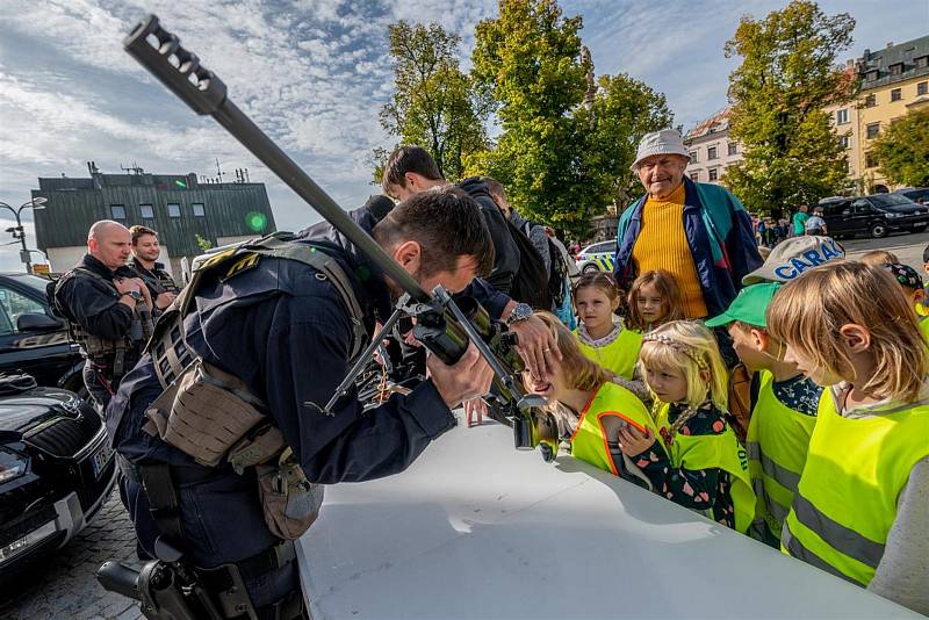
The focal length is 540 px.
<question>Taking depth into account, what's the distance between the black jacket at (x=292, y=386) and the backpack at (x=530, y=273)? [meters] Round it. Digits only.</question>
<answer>1.45</answer>
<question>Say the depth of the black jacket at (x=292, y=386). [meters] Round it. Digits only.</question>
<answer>0.88</answer>
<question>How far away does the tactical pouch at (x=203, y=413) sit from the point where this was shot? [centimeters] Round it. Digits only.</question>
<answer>93</answer>
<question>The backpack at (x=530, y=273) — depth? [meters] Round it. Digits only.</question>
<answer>2.19</answer>
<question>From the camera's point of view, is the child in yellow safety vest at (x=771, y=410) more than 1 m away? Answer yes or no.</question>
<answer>Yes</answer>
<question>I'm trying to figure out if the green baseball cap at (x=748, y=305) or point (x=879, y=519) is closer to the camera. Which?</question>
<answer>point (x=879, y=519)</answer>
